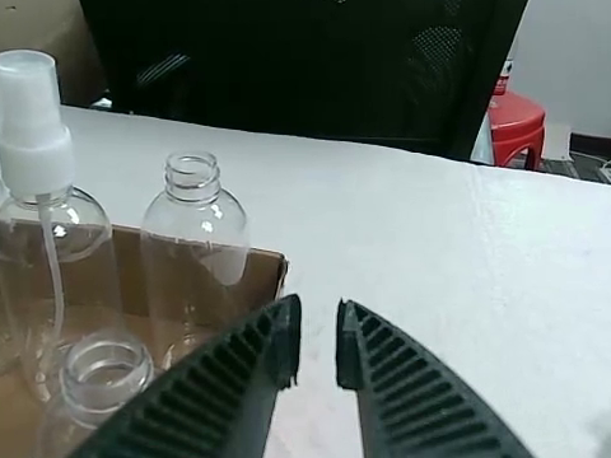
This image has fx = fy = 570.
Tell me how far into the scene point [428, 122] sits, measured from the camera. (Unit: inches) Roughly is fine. 26in
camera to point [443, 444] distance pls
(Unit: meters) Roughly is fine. 0.09m
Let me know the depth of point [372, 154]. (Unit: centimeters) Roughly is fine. 55cm
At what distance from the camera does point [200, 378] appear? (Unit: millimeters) 105mm
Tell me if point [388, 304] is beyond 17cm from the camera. Yes
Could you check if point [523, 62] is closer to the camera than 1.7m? No
